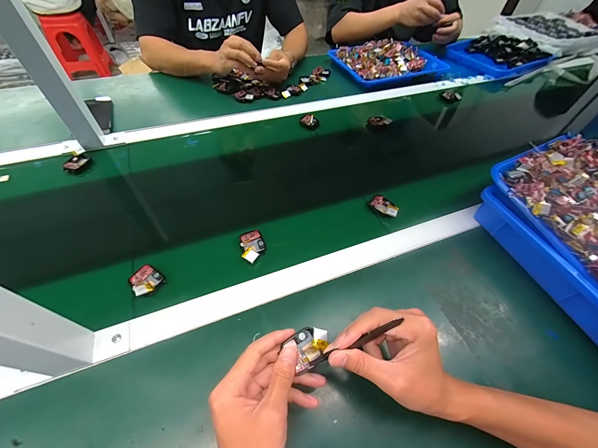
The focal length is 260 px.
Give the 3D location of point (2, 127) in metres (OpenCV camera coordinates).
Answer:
(-0.650, -0.212, 0.574)

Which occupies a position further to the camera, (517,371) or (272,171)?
(272,171)

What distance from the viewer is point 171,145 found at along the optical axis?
1.941 feet

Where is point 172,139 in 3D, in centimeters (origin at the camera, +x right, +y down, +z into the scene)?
(-28.3, -18.8, 58.8)

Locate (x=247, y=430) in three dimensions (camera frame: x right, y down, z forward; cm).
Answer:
(-4.3, 17.1, 21.8)

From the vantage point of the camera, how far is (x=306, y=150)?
1265mm

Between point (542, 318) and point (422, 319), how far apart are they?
0.863 ft

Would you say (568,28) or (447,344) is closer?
(447,344)

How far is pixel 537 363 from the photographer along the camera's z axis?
34.6 centimetres

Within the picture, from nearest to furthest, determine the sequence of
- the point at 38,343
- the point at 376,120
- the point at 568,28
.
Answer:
the point at 38,343 → the point at 376,120 → the point at 568,28

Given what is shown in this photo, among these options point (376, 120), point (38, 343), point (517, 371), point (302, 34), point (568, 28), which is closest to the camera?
point (38, 343)

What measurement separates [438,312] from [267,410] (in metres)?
0.278

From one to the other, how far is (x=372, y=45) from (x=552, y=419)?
959mm

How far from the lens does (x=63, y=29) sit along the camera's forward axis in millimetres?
1909

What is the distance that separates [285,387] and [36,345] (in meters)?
0.235

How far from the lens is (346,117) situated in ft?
4.776

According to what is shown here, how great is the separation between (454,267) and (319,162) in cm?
94.1

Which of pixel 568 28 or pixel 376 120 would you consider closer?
pixel 376 120

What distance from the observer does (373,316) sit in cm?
25.8

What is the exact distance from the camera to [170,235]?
99.0 centimetres

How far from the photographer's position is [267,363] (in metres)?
0.281

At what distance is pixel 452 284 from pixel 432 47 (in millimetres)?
903

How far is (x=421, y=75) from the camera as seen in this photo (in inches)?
32.27
